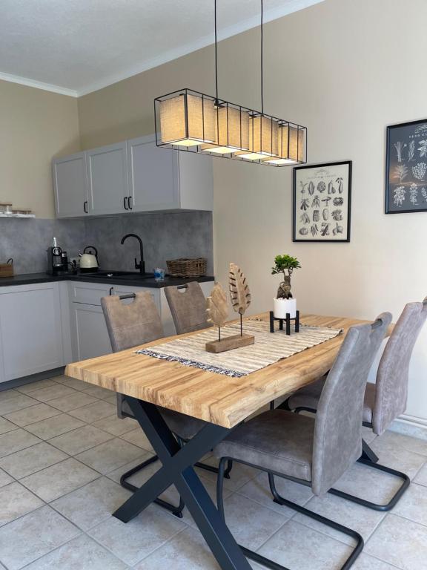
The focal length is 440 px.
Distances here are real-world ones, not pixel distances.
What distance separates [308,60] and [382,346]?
6.58ft

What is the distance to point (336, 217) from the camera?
9.70 feet

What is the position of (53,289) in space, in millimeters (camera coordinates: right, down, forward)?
(-1454, 37, 3969)

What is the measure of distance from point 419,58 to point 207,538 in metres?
2.73

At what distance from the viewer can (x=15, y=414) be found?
3.23 metres

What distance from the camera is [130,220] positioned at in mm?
4371

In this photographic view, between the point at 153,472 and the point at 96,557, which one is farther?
the point at 153,472

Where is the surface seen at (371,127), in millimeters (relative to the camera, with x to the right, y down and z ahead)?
(994, -994, 2766)

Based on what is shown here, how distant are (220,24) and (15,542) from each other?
11.5ft

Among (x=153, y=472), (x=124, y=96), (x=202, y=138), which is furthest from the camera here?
(x=124, y=96)

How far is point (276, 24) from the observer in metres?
3.13

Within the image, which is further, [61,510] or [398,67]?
[398,67]

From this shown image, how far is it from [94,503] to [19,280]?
2218mm

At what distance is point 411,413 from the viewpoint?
2768mm

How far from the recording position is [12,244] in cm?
427

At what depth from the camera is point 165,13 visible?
10.2 feet

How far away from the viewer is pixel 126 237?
4113 millimetres

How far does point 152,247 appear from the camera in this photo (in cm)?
420

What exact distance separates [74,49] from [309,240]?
2.51 m

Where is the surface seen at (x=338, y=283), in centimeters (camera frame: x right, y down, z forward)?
(86, -1, 301)

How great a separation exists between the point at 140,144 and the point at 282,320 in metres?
2.09

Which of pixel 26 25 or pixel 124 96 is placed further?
pixel 124 96

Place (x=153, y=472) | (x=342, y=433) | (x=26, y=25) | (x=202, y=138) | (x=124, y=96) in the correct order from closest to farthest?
(x=342, y=433) → (x=202, y=138) → (x=153, y=472) → (x=26, y=25) → (x=124, y=96)
